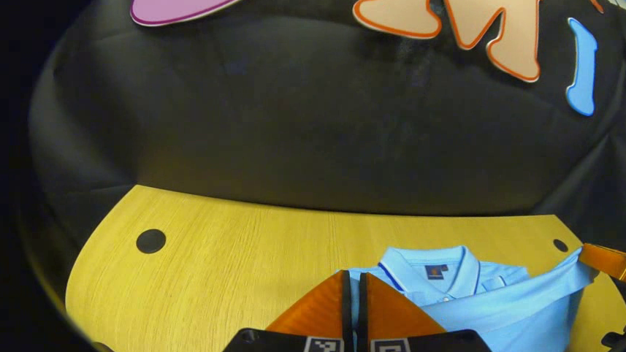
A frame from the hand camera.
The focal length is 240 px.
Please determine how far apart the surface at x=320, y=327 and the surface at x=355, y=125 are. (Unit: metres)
0.258
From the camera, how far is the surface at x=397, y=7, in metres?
0.189
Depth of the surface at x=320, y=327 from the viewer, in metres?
0.077
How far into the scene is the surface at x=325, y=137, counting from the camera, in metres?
0.298
